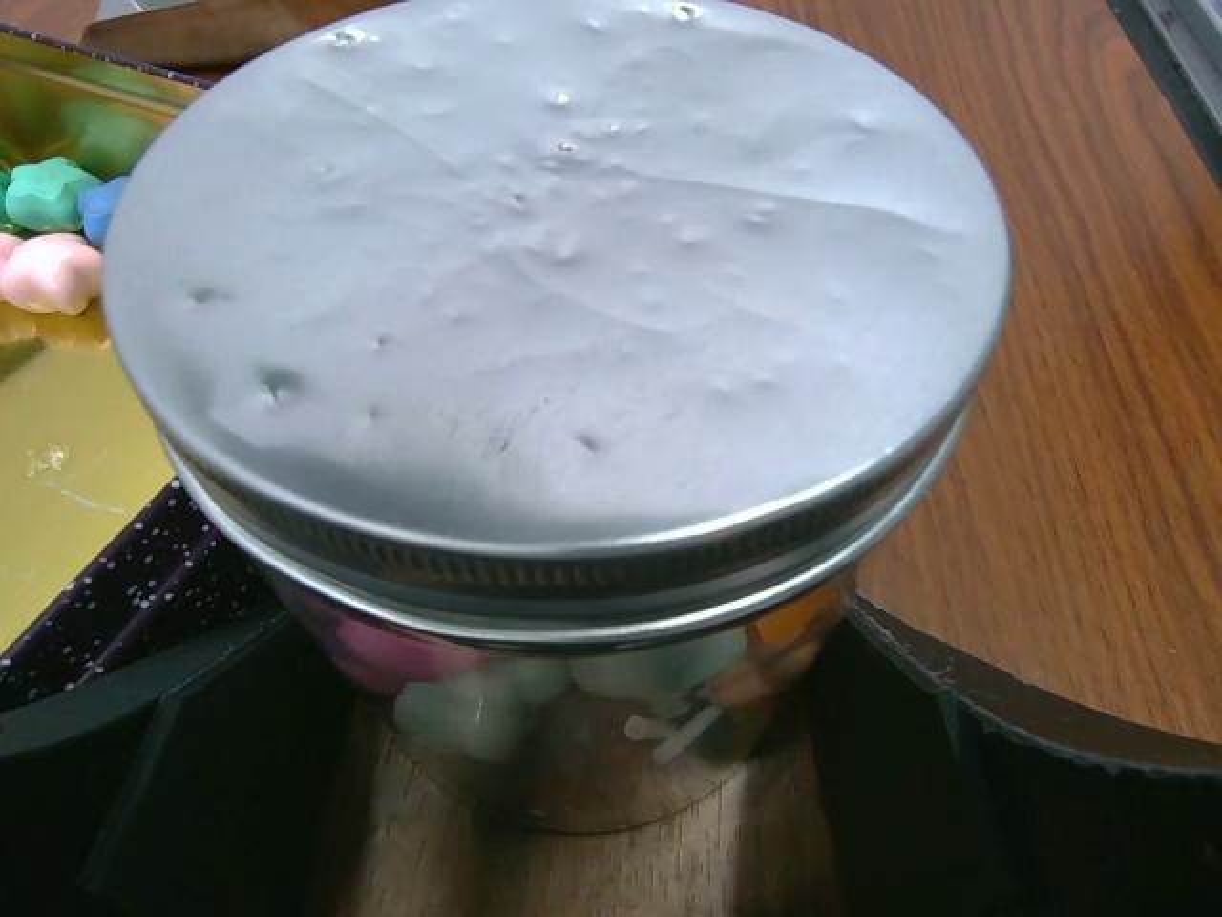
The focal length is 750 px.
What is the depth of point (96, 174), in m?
0.210
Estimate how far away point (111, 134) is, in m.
0.200
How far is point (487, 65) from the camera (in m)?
0.083
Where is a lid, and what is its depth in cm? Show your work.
Pixel: (541, 300)
Edges: (107, 308), (1003, 308)
Size in pixels = 1003 - 107 = 896 px
Real size ~ 7.4 cm
Distance from the camera = focal length * real size / size in pixels = 750 * 7.4 / 896 = 6.2 cm
